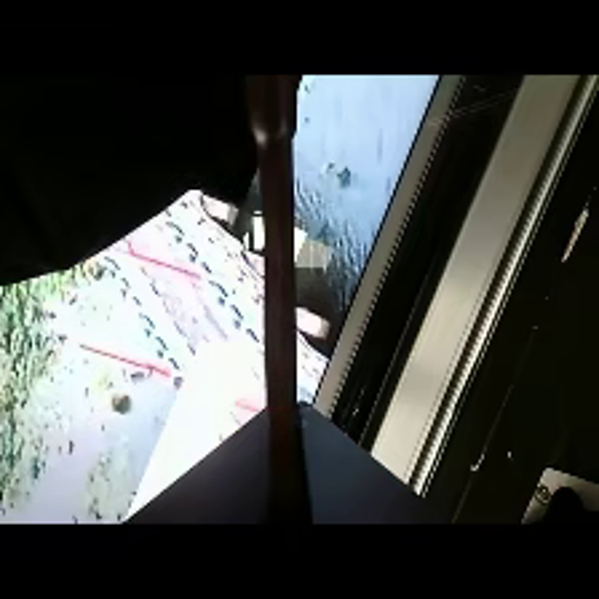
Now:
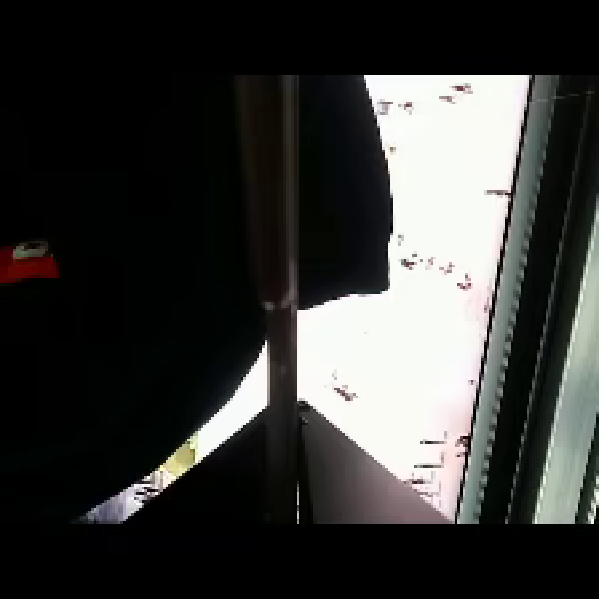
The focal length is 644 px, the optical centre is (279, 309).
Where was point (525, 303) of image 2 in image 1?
[436, 163]
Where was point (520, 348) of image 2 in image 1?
[423, 207]
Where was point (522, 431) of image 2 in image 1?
[410, 292]
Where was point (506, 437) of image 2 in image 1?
[393, 293]
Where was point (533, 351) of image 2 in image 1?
[435, 214]
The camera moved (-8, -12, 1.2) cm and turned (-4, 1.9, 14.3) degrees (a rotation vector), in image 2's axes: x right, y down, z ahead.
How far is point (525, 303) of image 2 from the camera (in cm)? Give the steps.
Match in image 1: (436, 163)
Lens distortion: small
Corrected for the turn = (436, 163) rotated by (4, -1.9, -14.3) degrees = (370, 84)
Disparity in y = 84 - 303 = -219 px
Pixels from centre = 84 - 309 = -225 px
Depth = (focal length · move down - pixels from centre · move ahead) / disparity = (644 · (-12) - (-225) · 1.2) / (-219) = (-7728 - (-270)) / (-219) = -7458 / (-219) = 34.1 cm
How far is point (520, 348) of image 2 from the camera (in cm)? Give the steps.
Match in image 1: (423, 207)
Lens distortion: small
Corrected for the turn = (423, 207) rotated by (4, -1.9, -14.3) degrees = (368, 131)
Disparity in y = 131 - 348 = -217 px
Pixels from centre = 131 - 309 = -178 px
Depth = (focal length · move down - pixels from centre · move ahead) / disparity = (644 · (-12) - (-178) · 1.2) / (-217) = (-7728 - (-213.6)) / (-217) = -7514.4 / (-217) = 34.6 cm
